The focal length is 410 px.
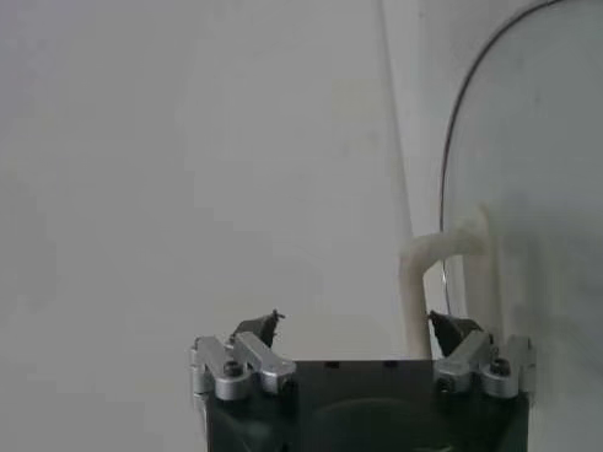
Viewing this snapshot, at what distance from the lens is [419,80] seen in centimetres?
35.4

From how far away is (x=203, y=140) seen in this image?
0.462 m

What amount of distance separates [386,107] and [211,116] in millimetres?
199

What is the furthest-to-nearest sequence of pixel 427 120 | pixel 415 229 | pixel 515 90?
1. pixel 415 229
2. pixel 427 120
3. pixel 515 90

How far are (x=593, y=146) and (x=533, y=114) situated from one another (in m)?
0.044

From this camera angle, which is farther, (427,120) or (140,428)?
(140,428)

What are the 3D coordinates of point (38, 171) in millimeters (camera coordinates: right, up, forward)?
(-282, 59, 455)

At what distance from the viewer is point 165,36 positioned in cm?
45.9

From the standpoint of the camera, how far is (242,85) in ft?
1.516

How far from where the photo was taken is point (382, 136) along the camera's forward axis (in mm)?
465

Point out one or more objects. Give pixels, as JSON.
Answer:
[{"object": "handle", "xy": [413, 283]}]

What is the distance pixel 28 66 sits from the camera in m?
0.455

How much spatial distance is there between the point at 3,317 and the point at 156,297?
158mm

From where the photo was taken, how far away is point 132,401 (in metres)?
0.460

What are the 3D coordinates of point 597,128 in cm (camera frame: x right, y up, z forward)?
(11.4, 3.8, 14.5)

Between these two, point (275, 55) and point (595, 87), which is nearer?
point (595, 87)

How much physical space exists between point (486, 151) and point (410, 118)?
0.166 metres

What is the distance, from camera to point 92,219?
45.7 centimetres
